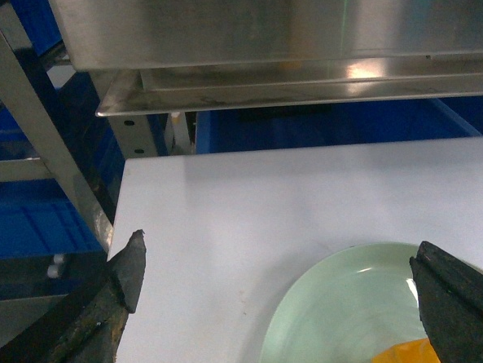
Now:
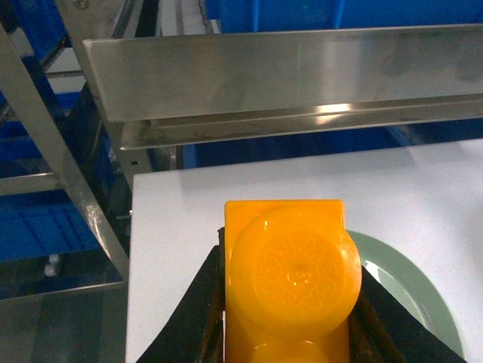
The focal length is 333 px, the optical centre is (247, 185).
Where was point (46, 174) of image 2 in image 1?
[32, 159]
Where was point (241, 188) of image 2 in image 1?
[264, 181]
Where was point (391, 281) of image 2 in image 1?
hidden
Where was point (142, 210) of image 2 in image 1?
[131, 204]
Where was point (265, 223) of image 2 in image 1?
moved
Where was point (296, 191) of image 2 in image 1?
[339, 188]
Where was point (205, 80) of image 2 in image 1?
[213, 5]
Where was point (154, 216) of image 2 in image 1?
[145, 212]
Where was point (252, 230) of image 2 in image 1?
moved
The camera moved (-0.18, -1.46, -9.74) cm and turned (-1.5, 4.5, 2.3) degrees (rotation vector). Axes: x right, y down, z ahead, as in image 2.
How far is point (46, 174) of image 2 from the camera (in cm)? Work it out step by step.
Match in image 1: (32, 159)
Lens distortion: small
Without the rotation = (32, 159) rotated by (1.5, -4.5, -2.3) degrees = (-9, 158)
Parallax in x = -9 - 46 = -55 px
Pixels from centre = -9 - 247 = -256 px
Depth = (focal length * move right - pixels from centre * move ahead) / parallax = (333 * (-0.18) - (-256) * (-9.74)) / (-55) = (-59.94 - 2493.44) / (-55) = -2553.38 / (-55) = 46.4 cm
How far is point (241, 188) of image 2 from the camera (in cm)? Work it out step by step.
Match in image 1: (264, 181)
Lens distortion: small
Without the rotation = (264, 181) rotated by (1.5, -4.5, -2.3) degrees = (237, 172)
Parallax in y = 172 - 188 = -16 px
Pixels from centre = 172 - 185 = -13 px
Depth = (focal length * move down - pixels from centre * move ahead) / parallax = (333 * (-1.46) - (-13) * (-9.74)) / (-16) = (-486.18 - 126.62) / (-16) = -612.8 / (-16) = 38.3 cm
